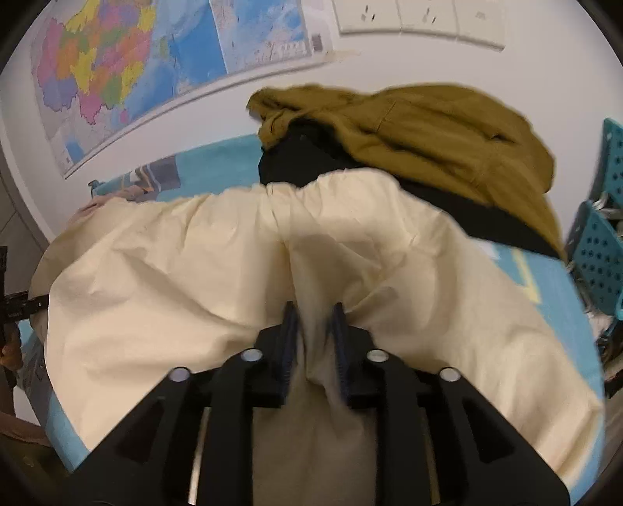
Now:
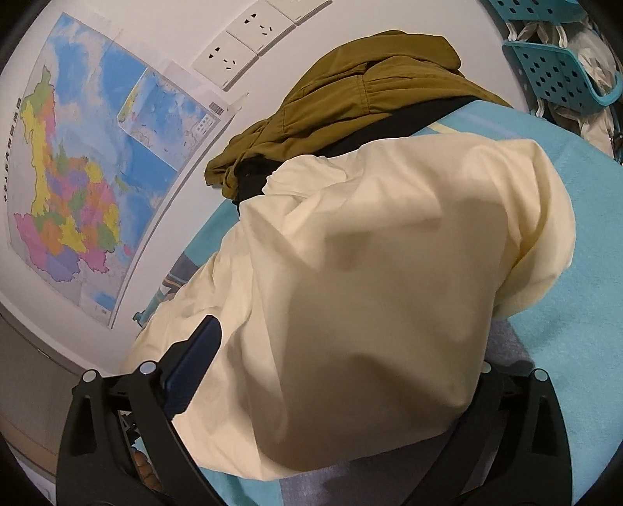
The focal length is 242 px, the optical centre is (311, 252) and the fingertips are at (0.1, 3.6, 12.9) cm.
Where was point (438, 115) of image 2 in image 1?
[525, 245]
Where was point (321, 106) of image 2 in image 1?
[437, 138]
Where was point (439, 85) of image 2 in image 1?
[544, 218]
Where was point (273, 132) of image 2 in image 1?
[366, 117]
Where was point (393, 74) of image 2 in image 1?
[521, 172]
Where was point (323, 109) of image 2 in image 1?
[437, 143]
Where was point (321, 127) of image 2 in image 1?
[418, 156]
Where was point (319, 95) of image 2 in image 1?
[443, 125]
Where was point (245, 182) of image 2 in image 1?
[294, 141]
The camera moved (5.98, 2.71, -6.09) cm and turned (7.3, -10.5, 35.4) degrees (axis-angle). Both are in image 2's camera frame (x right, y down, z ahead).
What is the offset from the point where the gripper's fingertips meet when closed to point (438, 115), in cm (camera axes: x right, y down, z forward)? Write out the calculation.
Same point in image 1: (525, 245)
Lens distortion: too large to triangulate
Depth ≈ 18.4 cm
Right of the camera ≈ 12.4 cm
Down from the camera ≈ -13.4 cm
Offset = (right, down, depth) − fingertips = (12.4, -13.4, 18.4) − (0.1, 3.6, 12.9) = (12.3, -17.0, 5.5) cm
If I closed now, would that point be between the fingertips? no
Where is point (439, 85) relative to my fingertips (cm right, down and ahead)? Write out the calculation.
Same point in image 1: (544, 218)
Lens distortion: too large to triangulate
Depth ≈ 18.0 cm
Right of the camera ≈ 13.4 cm
Down from the camera ≈ -17.5 cm
Offset = (right, down, depth) − fingertips = (13.4, -17.5, 18.0) − (0.1, 3.6, 12.9) = (13.3, -21.1, 5.1) cm
If I closed now, would that point be between the fingertips? no
